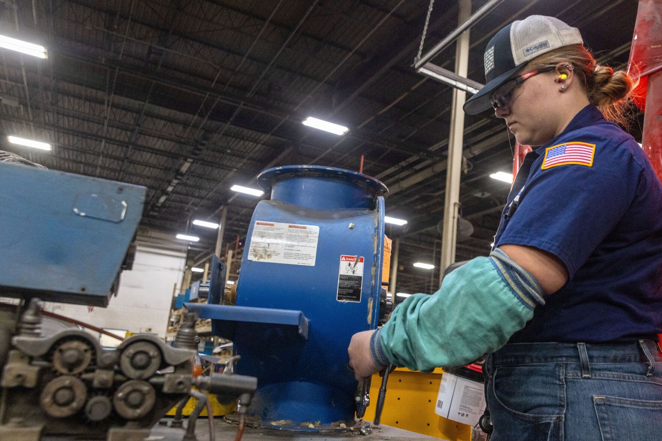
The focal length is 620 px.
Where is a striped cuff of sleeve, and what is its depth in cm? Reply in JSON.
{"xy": [517, 279], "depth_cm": 105.4}
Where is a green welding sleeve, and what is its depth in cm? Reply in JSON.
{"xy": [459, 316], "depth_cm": 108.3}
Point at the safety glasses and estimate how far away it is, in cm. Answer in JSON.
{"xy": [510, 89], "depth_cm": 129.4}
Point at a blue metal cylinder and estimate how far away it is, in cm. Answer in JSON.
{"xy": [310, 292], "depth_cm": 168.4}
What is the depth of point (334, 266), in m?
1.70
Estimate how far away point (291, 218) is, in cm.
177.4
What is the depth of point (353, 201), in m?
1.91
